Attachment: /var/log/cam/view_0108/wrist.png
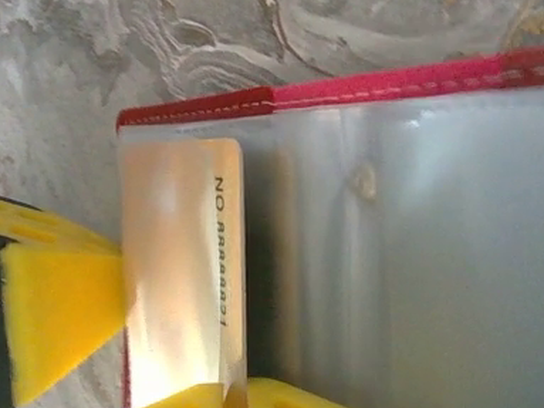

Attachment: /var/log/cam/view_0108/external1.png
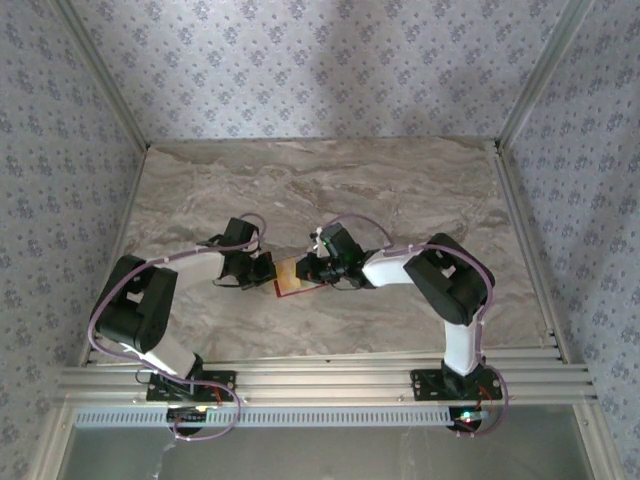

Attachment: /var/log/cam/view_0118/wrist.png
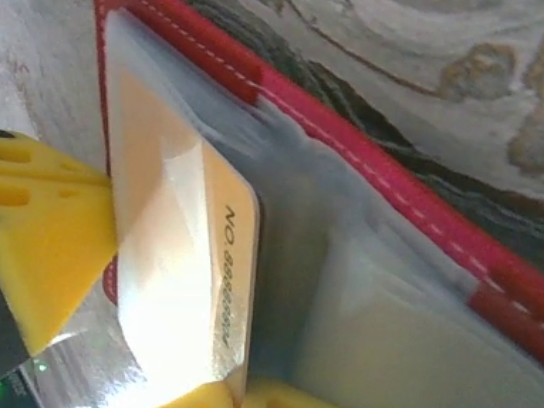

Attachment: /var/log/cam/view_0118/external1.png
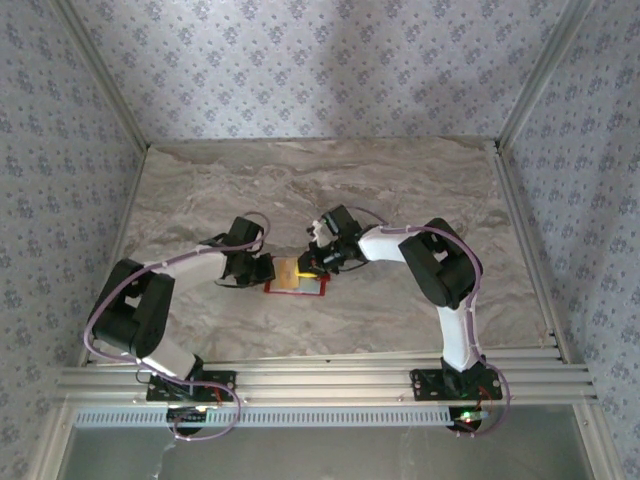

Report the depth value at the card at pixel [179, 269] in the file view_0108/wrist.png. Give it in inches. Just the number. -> 4.3
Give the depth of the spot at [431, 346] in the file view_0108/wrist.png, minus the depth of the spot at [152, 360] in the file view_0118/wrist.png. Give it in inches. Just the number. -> -2.1
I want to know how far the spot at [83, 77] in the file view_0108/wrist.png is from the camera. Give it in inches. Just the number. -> 6.5
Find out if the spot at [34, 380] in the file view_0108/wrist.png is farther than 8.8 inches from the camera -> No.
